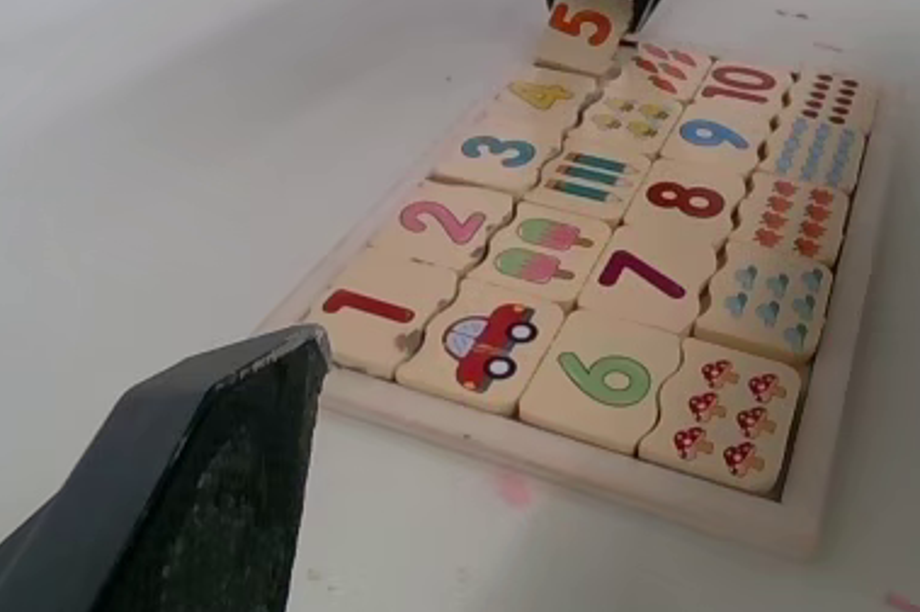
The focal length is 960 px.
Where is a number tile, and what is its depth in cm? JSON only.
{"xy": [605, 365], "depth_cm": 20.9}
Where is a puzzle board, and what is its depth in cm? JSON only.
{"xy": [605, 292], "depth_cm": 22.9}
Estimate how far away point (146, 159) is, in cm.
27.0
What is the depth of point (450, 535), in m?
0.178
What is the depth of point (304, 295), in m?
0.225
